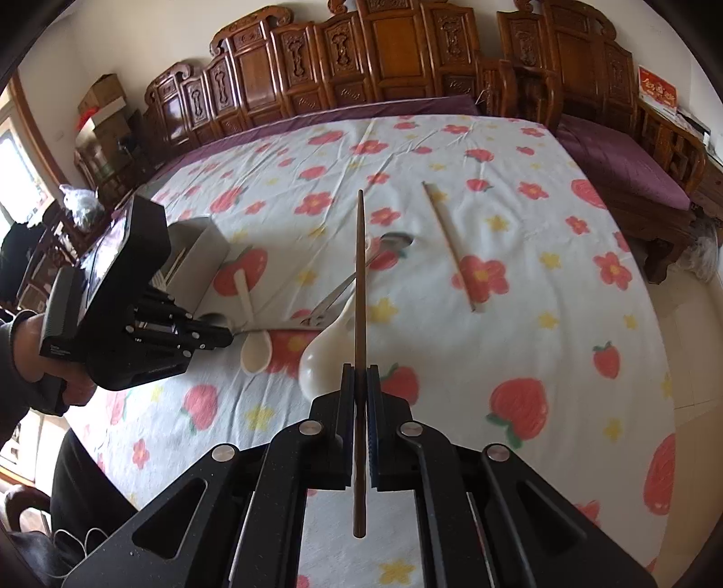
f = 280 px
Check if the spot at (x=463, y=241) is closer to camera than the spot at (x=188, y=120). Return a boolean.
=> True
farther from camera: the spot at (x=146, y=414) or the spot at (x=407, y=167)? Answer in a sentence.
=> The spot at (x=407, y=167) is deeper.
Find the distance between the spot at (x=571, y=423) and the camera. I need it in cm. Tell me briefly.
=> Close to 15.2 centimeters.
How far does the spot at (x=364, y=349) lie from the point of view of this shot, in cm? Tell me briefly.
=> 12.8 centimeters from the camera.
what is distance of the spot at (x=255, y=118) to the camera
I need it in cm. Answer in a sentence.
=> It's roughly 115.1 centimeters from the lens.
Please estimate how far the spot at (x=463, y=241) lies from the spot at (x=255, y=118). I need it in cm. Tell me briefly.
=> roughly 142.5 centimeters
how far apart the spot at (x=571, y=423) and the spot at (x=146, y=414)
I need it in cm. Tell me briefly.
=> approx 41.2 centimeters
